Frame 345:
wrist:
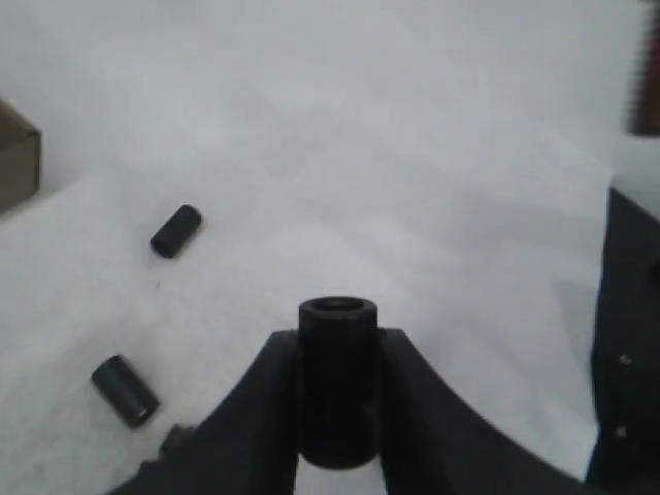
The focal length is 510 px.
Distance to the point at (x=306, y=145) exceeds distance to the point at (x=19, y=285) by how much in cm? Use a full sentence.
The point at (x=306, y=145) is farther from the camera than the point at (x=19, y=285) by 13.8 centimeters.
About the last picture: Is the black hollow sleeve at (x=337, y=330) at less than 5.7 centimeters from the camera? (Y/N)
N.
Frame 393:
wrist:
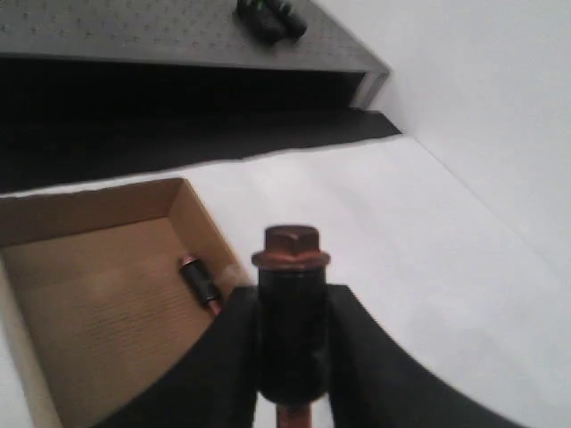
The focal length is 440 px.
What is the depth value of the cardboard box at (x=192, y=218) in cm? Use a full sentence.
Judging by eye, the cardboard box at (x=192, y=218) is 41.1 centimeters from the camera.
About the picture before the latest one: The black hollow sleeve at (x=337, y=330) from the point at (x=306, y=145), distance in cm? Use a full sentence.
Going straight from the black hollow sleeve at (x=337, y=330) to the point at (x=306, y=145) covers 30.9 centimeters.
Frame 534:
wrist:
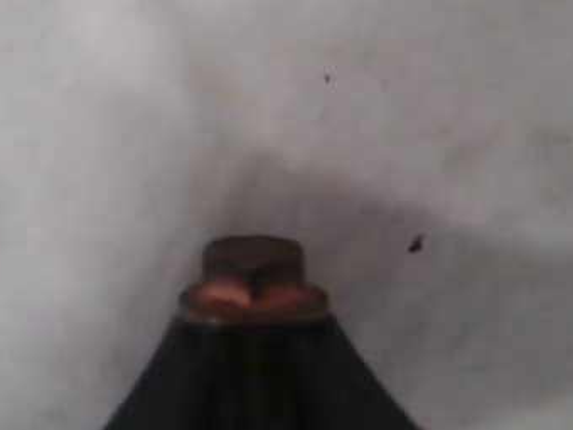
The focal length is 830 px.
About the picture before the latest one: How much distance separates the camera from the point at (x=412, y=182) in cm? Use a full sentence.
The point at (x=412, y=182) appears at a camera distance of 69.7 centimeters.
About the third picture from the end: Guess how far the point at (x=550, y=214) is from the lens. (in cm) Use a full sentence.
The camera sees the point at (x=550, y=214) at a depth of 47.6 centimeters.
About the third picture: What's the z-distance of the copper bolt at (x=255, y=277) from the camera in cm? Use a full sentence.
The camera's distance to the copper bolt at (x=255, y=277) comes out to 11.0 centimeters.
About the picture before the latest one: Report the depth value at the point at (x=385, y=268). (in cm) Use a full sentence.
The photo places the point at (x=385, y=268) at a depth of 51.2 centimeters.
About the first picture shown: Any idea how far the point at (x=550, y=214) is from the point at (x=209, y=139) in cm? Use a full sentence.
The Euclidean distance from the point at (x=550, y=214) to the point at (x=209, y=139) measures 31.6 centimeters.
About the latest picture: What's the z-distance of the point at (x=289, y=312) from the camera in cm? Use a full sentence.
The point at (x=289, y=312) is at a depth of 11.0 centimeters.
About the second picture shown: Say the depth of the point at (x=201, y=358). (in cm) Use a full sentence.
From where the picture was taken, the point at (x=201, y=358) is about 8.1 centimeters away.
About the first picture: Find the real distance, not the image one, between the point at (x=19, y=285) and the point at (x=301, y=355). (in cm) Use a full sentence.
Taking depth into account, the point at (x=19, y=285) and the point at (x=301, y=355) are 21.7 centimeters apart.
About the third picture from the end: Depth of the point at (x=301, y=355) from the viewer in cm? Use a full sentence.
The distance between the lens and the point at (x=301, y=355) is 10.9 centimeters.
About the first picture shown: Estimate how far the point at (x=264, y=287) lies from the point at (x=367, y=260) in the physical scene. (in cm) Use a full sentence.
Measured in 3D, the distance from the point at (x=367, y=260) to the point at (x=264, y=287) is 8.2 centimeters.
